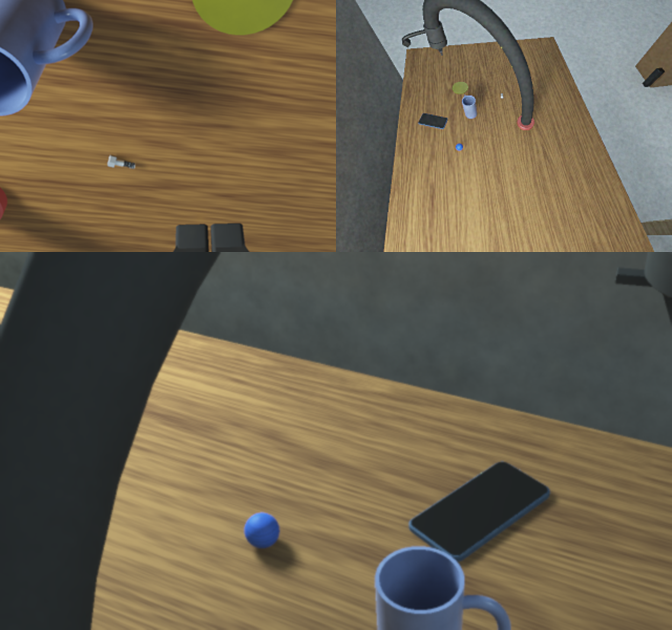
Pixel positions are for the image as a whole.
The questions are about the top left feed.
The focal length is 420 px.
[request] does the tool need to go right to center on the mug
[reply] no
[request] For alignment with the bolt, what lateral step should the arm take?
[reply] left 8.9 cm
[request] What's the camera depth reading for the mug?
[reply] about 30.1 cm
